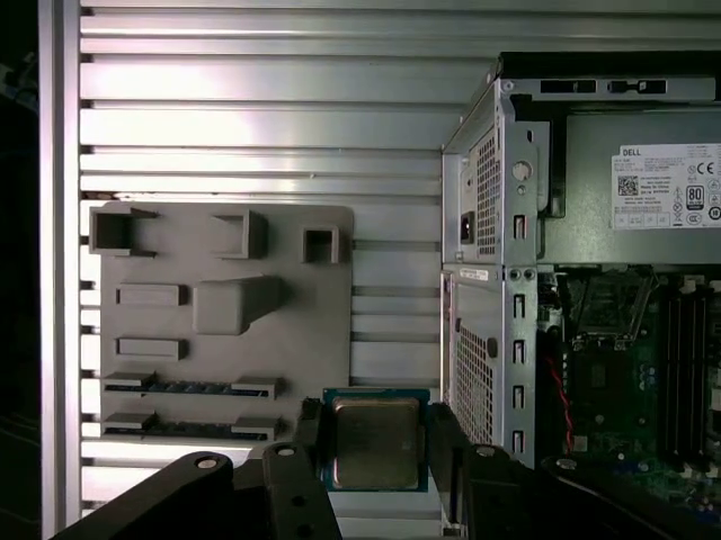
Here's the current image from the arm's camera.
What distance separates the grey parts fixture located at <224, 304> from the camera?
~0.243 m
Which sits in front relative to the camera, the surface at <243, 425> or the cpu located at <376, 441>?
the cpu located at <376, 441>
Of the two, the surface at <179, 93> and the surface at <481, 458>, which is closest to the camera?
the surface at <481, 458>
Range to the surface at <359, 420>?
~0.153 m
